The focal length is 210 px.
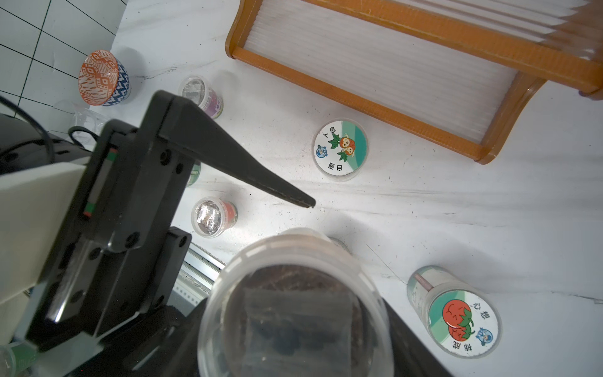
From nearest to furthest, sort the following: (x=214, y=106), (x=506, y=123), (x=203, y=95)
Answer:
(x=506, y=123), (x=203, y=95), (x=214, y=106)

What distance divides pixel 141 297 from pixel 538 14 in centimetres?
59.1

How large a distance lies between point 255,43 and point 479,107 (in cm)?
41.9

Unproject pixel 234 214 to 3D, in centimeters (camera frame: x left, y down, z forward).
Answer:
(11.5, 4.7, 41.5)

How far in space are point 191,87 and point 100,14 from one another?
398mm

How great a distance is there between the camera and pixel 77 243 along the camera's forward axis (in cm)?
9.4

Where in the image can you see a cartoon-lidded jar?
[339,149]

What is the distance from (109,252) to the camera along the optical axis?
101 mm

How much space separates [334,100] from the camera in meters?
0.383

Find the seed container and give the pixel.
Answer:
(294, 303)

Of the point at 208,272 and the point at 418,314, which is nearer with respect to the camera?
the point at 418,314

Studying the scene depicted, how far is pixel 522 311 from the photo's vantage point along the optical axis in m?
0.319

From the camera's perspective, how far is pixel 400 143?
36.6cm

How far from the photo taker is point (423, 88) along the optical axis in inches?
14.12

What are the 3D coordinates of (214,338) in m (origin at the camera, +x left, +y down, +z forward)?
(0.025, 0.045, 0.068)

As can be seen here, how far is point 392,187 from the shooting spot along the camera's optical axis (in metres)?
0.367

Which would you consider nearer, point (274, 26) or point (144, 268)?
point (144, 268)

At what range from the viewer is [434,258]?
1.144 feet

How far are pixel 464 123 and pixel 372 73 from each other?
0.561 feet
